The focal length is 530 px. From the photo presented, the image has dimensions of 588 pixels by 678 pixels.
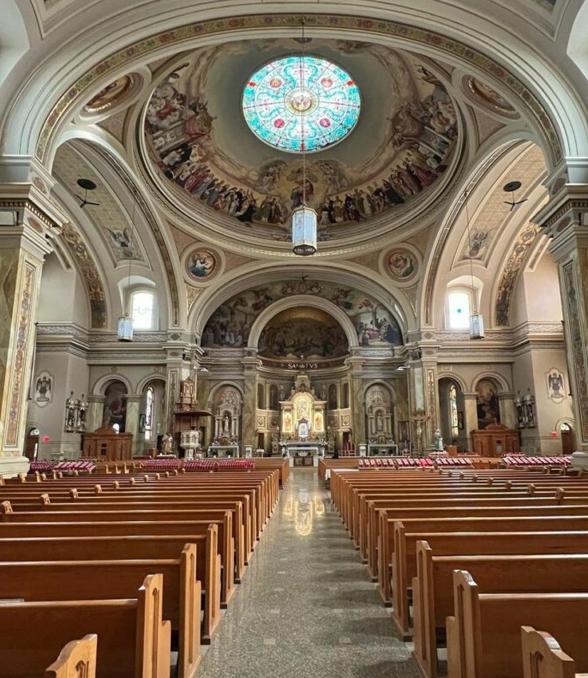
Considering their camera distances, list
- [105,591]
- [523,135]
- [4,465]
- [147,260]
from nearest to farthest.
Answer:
[105,591], [4,465], [523,135], [147,260]

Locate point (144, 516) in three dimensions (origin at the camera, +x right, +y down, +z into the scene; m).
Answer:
(-1.17, 1.38, 4.25)

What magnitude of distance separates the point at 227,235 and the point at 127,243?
401 cm

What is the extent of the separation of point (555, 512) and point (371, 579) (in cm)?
172

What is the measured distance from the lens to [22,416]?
9961mm

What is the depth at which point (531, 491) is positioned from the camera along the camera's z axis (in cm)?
536

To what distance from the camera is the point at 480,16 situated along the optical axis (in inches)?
400

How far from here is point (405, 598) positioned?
3.42 metres

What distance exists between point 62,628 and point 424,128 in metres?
19.3

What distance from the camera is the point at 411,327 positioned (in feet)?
76.3

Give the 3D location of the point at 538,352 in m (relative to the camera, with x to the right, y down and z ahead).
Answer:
(9.76, 0.53, 20.90)

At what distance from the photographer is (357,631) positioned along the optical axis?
3.60m

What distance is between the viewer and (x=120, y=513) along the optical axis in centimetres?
431

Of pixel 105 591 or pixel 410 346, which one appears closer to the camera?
pixel 105 591

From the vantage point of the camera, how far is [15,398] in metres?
9.69

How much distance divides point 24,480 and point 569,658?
353 inches

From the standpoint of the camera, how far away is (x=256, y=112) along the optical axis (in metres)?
20.4

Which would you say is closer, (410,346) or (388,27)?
(388,27)

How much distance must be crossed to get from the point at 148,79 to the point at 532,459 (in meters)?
14.7

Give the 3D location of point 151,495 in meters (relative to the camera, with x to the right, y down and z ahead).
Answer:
(-1.50, 1.65, 5.71)

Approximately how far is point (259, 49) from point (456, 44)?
8.64 m

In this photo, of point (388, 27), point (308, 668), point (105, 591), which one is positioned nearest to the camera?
point (105, 591)

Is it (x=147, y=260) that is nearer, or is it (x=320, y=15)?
(x=320, y=15)
